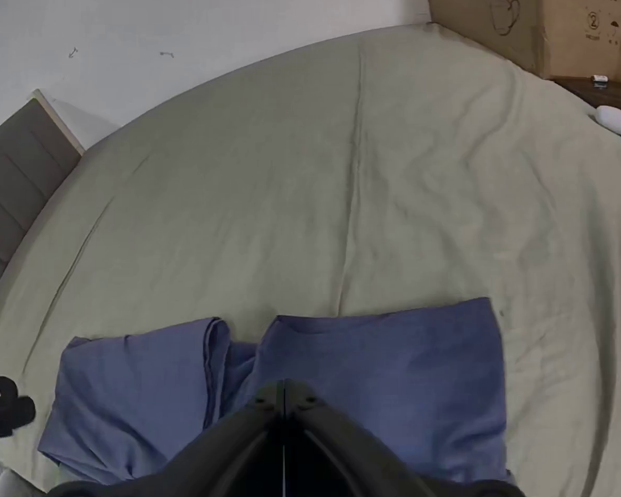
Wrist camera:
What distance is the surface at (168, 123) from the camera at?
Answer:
72.2 centimetres
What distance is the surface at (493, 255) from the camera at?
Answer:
23.1 centimetres
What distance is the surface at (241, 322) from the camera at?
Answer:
25.5 centimetres
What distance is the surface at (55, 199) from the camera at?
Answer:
73.5 centimetres
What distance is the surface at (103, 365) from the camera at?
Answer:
25.4 centimetres
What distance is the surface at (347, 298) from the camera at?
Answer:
24.4 centimetres
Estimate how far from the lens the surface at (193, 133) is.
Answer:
59.3 centimetres
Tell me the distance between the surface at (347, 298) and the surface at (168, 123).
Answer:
74.6 centimetres
